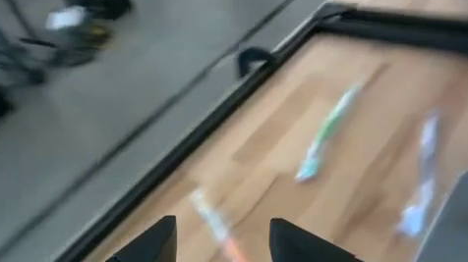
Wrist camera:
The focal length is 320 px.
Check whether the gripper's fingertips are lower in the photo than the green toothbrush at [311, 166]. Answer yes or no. yes
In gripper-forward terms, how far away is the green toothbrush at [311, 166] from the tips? ~28.1 cm
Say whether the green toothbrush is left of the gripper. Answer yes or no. no
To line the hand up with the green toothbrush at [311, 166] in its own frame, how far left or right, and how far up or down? right by 13.4 cm, down by 7.0 cm
